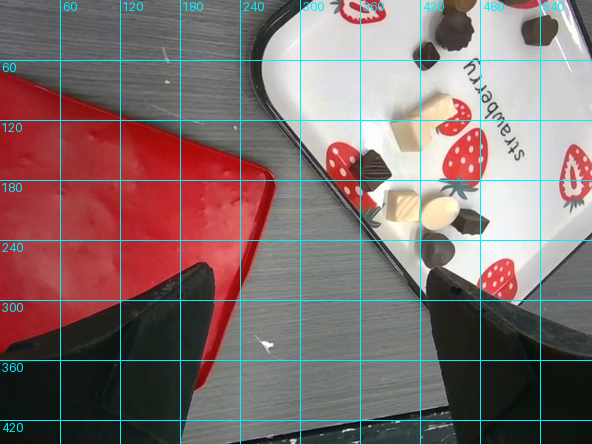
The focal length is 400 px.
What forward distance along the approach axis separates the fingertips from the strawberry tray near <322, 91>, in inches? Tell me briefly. About 7.7 in.
